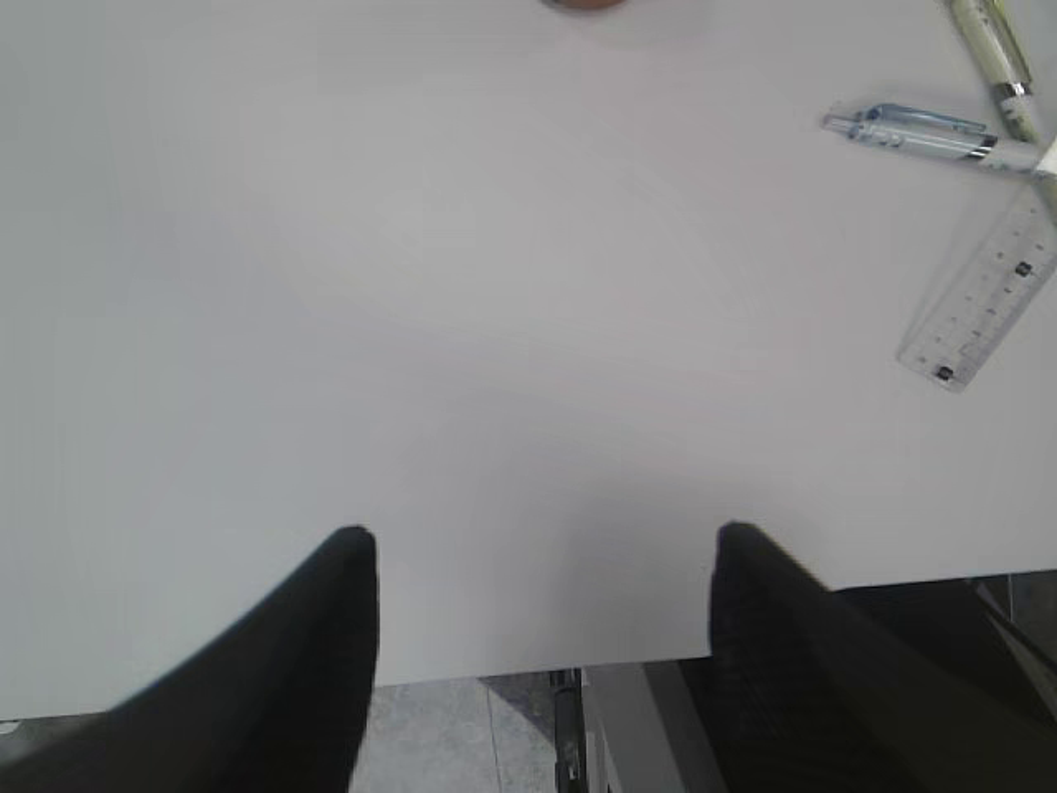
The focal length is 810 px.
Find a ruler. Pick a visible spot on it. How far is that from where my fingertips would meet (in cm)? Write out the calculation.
Where the fingertips would meet: pixel (545, 583), depth ≈ 12.0 cm
Ruler: pixel (988, 296), depth ≈ 33.3 cm
Forward = object depth - fingertip depth = 33.3 - 12.0 = 21.3 cm
Right of the fingertips ≈ 18.4 cm
Down from the fingertips ≈ -6.1 cm
Distance = sqrt(forward^2 + right^2 + down^2) = sqrt(21.3^2 + 18.4^2 + (-6.1)^2) = 28.8 cm
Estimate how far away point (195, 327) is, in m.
0.344
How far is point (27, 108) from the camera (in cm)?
33.6
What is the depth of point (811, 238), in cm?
33.9
